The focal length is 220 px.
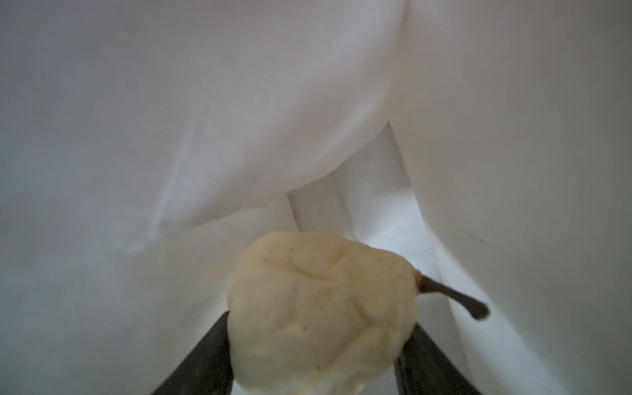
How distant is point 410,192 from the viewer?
5.78 inches

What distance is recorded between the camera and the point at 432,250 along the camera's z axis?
0.148 meters

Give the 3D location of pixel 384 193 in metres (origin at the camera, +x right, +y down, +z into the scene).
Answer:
(0.047, -0.001, 0.150)

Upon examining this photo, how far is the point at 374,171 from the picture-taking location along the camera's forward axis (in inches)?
5.88

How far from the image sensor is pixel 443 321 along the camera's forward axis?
0.153 metres

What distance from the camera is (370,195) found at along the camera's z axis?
15.1 centimetres

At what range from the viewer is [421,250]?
0.150m

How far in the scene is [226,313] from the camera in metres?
0.087

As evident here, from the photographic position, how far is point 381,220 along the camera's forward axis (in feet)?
0.497

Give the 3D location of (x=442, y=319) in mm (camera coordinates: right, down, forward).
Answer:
(88, 81, 153)

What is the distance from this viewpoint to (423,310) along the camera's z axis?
0.505 feet

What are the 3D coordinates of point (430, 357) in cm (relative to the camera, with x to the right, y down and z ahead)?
(3.4, 4.5, 6.6)
